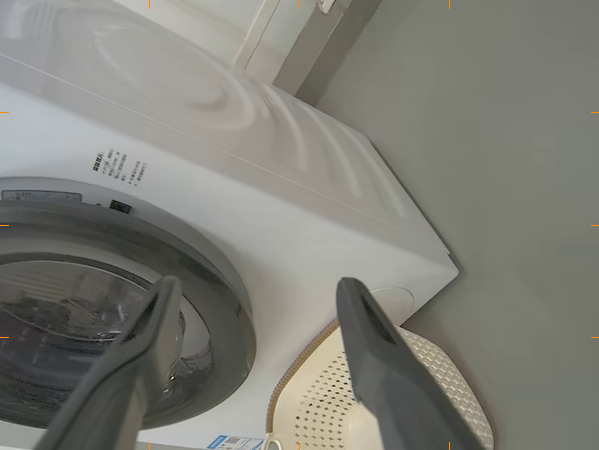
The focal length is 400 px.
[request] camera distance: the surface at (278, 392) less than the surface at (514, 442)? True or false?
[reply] False
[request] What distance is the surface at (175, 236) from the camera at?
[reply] Roughly 413 mm
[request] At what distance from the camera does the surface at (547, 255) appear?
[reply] Roughly 533 mm
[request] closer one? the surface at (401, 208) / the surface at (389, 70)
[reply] The surface at (401, 208)
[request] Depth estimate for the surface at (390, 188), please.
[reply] Roughly 729 mm
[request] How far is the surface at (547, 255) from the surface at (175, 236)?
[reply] Roughly 458 mm
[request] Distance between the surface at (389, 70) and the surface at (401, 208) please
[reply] Roughly 469 mm
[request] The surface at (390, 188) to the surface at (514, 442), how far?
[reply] Roughly 417 mm
